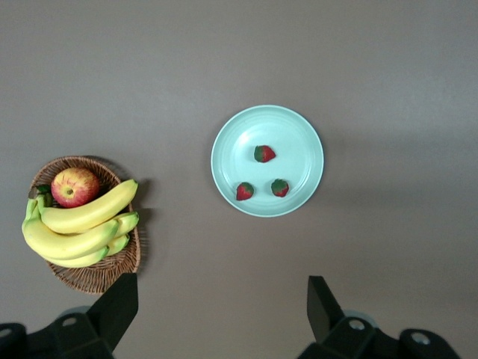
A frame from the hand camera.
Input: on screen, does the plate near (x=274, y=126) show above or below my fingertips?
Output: above
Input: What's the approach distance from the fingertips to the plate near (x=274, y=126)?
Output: 36.4 centimetres
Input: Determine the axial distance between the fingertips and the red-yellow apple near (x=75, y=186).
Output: 33.5 centimetres
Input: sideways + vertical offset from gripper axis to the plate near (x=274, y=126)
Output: 6.8 centimetres to the right; 13.0 centimetres up
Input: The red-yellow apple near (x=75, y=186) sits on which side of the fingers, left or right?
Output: left
